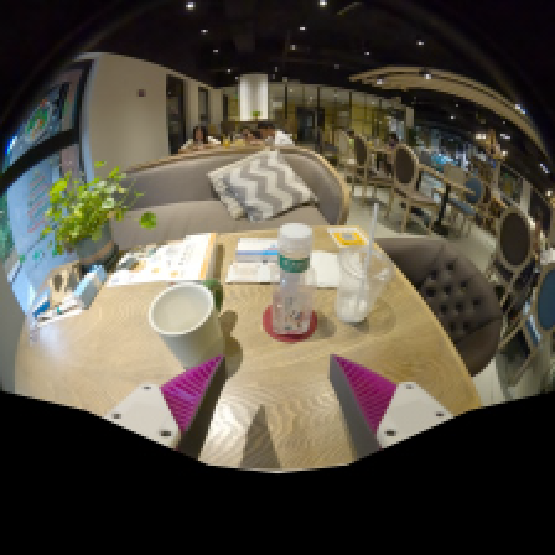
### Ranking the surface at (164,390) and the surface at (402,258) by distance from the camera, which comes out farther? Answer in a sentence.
I think the surface at (402,258).

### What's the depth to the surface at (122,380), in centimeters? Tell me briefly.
About 23.9 cm from the camera.

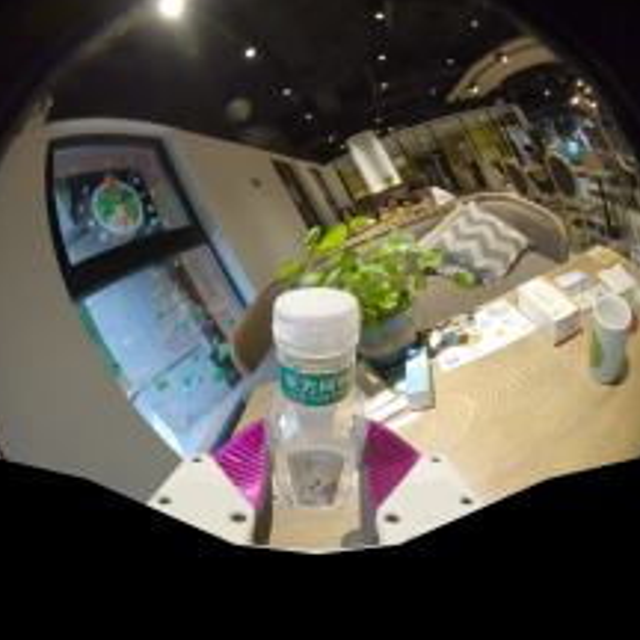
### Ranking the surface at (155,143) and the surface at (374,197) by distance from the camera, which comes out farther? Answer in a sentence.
I think the surface at (374,197).

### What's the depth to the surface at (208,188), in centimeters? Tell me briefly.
About 165.8 cm from the camera.

